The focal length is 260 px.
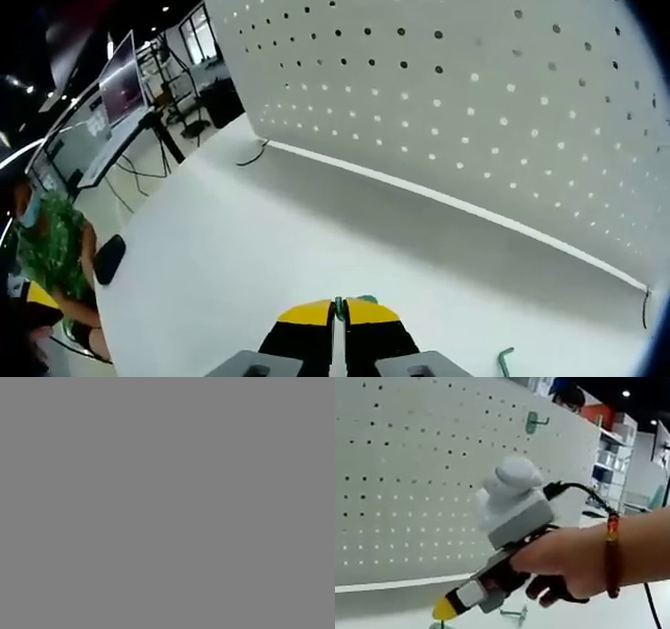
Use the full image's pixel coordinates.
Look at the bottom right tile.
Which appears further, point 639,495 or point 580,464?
point 639,495

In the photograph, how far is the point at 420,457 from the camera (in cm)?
36.6

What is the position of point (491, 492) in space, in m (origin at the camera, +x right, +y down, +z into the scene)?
(-0.010, -0.010, 0.232)

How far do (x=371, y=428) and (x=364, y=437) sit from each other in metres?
0.02

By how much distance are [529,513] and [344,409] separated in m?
0.28

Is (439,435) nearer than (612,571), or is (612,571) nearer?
(612,571)

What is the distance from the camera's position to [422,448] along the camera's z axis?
1.195 feet

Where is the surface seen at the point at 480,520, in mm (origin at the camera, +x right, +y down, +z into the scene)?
(-21, 17, 244)

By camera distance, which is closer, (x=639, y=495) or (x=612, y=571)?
(x=612, y=571)

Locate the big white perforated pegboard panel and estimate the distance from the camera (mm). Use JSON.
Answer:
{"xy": [412, 463], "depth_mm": 361}

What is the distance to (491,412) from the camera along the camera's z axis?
16.37 inches

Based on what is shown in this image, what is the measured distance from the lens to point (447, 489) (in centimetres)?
40.8

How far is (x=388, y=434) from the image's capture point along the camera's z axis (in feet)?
1.07

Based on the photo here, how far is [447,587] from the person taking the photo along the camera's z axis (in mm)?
429

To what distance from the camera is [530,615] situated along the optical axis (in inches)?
15.40

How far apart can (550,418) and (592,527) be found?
1.187ft

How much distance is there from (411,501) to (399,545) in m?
0.07

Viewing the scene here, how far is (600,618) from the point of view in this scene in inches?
15.92

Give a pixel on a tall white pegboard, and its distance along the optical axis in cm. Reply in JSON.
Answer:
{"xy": [388, 463], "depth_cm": 33.9}
